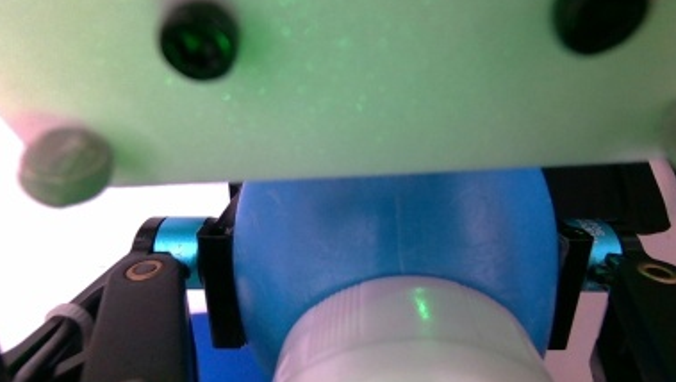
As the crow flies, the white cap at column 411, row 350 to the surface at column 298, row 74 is 39 mm.
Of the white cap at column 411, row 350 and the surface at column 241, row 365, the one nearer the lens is the white cap at column 411, row 350.
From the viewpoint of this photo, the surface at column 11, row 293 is 328 mm away.
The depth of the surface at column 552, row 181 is 379 mm.
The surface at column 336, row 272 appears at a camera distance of 67 mm.
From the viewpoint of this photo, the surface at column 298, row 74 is 40 mm away.
